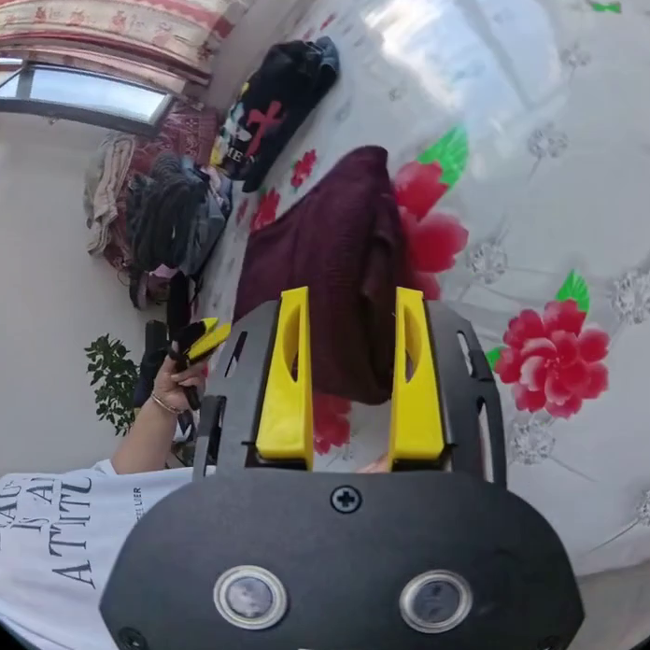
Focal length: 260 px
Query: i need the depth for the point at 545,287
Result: 5.8 in.
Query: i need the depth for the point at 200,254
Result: 35.1 in.
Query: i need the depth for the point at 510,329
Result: 6.6 in.
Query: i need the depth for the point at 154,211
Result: 26.0 in.
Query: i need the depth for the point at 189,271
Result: 37.0 in.
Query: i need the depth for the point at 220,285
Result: 29.8 in.
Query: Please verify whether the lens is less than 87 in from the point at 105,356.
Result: Yes.
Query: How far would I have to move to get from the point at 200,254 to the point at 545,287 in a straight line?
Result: 39.3 in.
